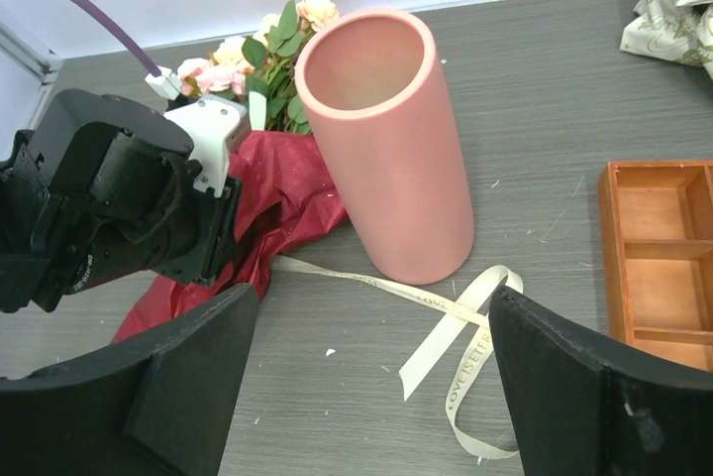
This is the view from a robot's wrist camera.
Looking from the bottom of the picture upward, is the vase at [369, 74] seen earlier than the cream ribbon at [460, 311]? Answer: no
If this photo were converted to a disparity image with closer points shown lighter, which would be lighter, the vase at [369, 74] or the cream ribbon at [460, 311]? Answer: the vase
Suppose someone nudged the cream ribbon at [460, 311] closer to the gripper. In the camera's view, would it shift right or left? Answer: left
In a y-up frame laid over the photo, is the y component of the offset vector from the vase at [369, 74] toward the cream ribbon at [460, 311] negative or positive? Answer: negative
